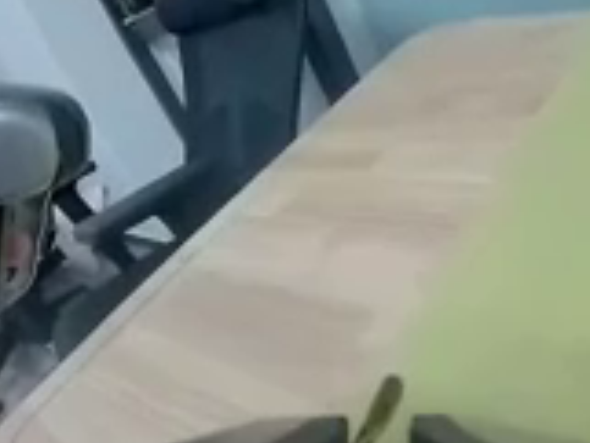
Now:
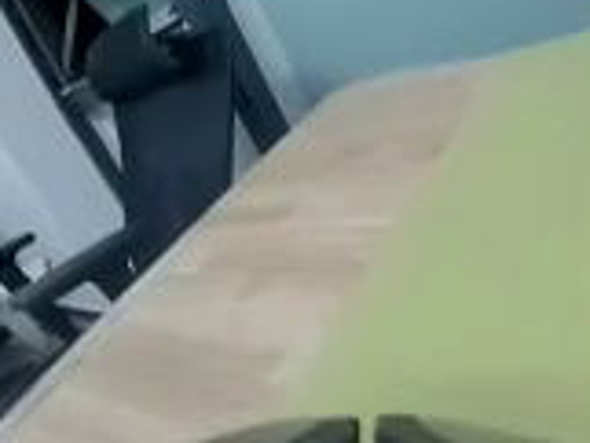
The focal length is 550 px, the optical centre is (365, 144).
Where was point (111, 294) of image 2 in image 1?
[179, 231]
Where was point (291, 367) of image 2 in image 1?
[383, 326]
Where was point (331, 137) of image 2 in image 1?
[417, 85]
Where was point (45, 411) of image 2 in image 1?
[115, 352]
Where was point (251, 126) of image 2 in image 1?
[317, 65]
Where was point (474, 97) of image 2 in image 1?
[569, 52]
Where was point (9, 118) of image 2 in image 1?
[71, 48]
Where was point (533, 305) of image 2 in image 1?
out of view
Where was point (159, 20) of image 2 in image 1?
out of view
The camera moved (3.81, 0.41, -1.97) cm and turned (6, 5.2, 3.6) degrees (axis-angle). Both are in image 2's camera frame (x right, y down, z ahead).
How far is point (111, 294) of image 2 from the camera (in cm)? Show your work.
Same point in image 1: (179, 231)
Lens distortion: too large to triangulate
Depth by eye ≈ 77.7 cm
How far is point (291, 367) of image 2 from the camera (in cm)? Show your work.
Same point in image 1: (383, 326)
Lens distortion: too large to triangulate
Depth by eye ≈ 34.5 cm
